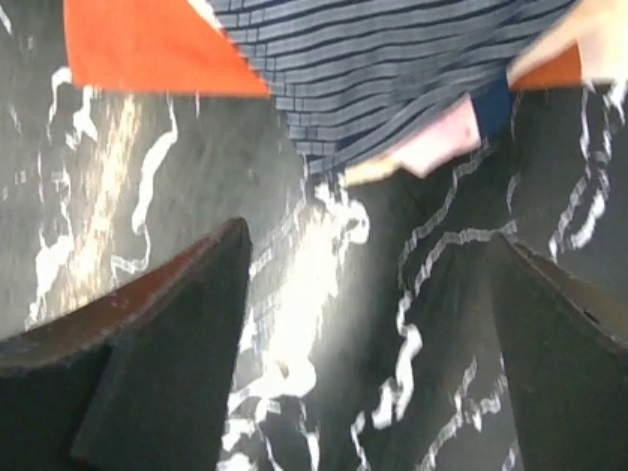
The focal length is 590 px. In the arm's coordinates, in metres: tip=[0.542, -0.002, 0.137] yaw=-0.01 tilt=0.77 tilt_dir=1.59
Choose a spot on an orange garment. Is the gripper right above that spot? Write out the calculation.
Orange garment: pixel (138, 36)
Going straight down, the gripper lands at: (371, 184)
Gap right in the picture ≈ -0.100 m
Gap up in the picture ≈ 0.066 m
Picture right, in the arm's axes = (cos(yaw), sin(yaw)) = (cos(-0.01), sin(-0.01)) = (1.000, -0.010)
Picture up, in the arm's axes = (-sin(yaw), cos(yaw)) = (0.010, 1.000)
Move = gap right · picture right + gap up · picture up = -0.100 · (1.000, -0.010) + 0.066 · (0.010, 1.000) = (-0.099, 0.067) m
New position = tip + move = (0.542, -0.002) + (-0.099, 0.067) = (0.443, 0.065) m
Distance to move = √((-0.099)² + 0.067²) = 0.120 m
Lined up (within 0.02 m)? 0.120 ≥ 0.02, so no
